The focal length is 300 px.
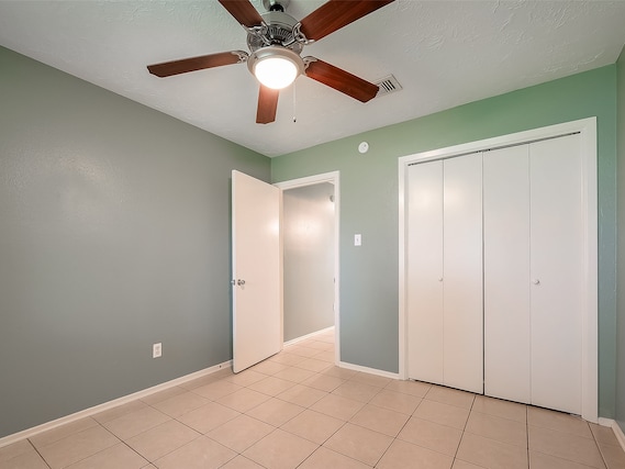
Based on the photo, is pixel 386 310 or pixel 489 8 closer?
pixel 489 8

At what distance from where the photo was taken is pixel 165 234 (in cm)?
259

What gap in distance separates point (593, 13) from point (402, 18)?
99 centimetres

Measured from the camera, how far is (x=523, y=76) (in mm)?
2198

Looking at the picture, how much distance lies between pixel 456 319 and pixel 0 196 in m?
3.36

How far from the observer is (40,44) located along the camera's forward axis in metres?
1.73

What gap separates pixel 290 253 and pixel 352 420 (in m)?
2.27

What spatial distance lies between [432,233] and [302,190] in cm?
208

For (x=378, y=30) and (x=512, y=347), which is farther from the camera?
(x=512, y=347)

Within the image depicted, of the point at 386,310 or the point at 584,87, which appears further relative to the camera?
the point at 386,310

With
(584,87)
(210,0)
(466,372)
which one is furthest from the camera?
(466,372)

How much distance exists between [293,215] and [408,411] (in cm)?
264

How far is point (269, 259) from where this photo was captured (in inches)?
135

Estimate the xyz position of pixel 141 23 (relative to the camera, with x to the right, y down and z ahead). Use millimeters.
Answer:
(-930, -1142, 1585)

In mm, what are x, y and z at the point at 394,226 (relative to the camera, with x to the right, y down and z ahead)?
(767, -73, 2873)

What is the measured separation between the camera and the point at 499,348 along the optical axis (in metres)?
2.44

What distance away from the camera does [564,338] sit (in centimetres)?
222

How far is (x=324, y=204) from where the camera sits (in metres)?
4.79

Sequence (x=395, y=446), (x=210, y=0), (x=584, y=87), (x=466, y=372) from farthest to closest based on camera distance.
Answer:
(x=466, y=372), (x=584, y=87), (x=395, y=446), (x=210, y=0)

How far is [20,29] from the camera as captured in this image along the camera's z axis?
63.5 inches

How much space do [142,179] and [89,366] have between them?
4.78 feet

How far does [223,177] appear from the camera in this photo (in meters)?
3.16

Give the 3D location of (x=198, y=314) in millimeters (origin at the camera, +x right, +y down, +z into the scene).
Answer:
(-1099, 768, 2832)
